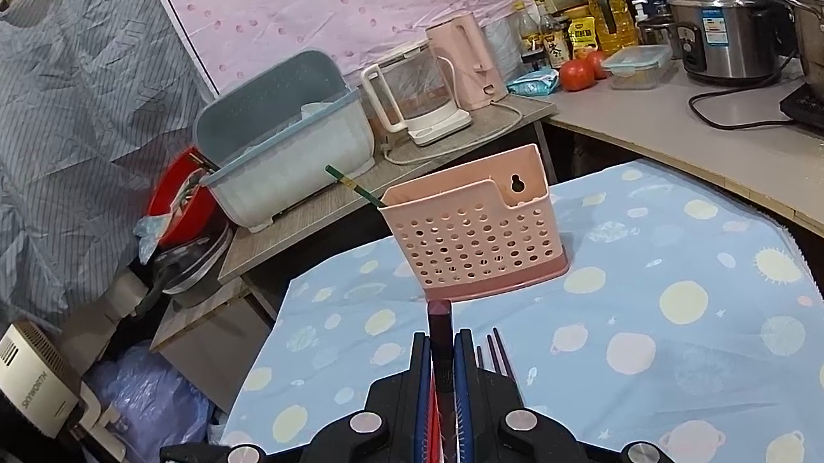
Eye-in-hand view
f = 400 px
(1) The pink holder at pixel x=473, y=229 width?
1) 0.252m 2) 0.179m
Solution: 2)
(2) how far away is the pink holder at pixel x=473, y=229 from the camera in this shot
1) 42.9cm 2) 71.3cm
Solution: 1)
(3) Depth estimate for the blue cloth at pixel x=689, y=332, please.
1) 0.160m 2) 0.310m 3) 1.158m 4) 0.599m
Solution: 2)
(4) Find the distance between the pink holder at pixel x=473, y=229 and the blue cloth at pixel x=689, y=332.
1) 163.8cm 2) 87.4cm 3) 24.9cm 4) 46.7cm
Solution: 3)
